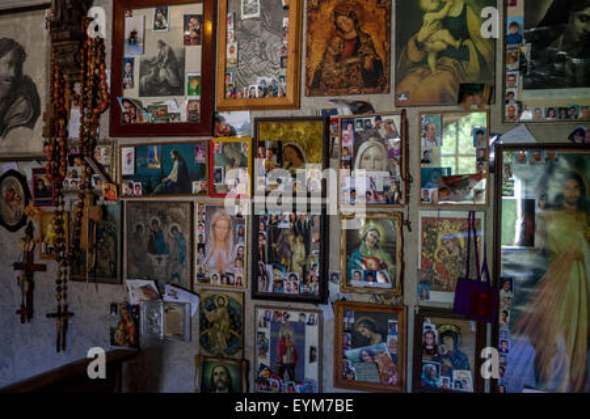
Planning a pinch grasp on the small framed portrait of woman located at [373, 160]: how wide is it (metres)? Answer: Somewhere near 0.22 metres.
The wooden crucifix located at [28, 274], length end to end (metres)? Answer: 0.39 metres.
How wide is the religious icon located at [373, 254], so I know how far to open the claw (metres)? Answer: 0.19 metres
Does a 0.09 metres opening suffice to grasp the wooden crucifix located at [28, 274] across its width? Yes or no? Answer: no
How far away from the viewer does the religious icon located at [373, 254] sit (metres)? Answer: Roughly 1.83 metres.
